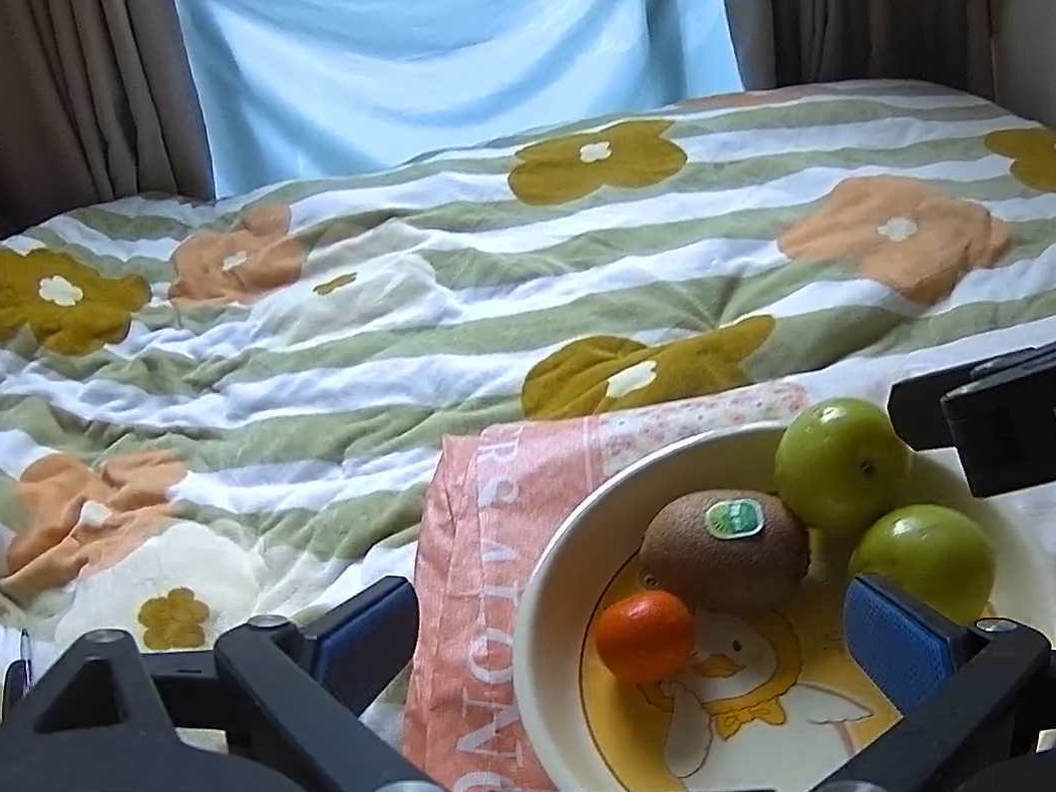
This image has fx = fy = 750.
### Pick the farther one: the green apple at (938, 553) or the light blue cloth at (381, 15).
The light blue cloth

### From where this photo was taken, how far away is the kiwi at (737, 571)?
About 26.7 cm

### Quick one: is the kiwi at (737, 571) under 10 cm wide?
Yes

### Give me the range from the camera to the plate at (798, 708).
About 24.8 cm

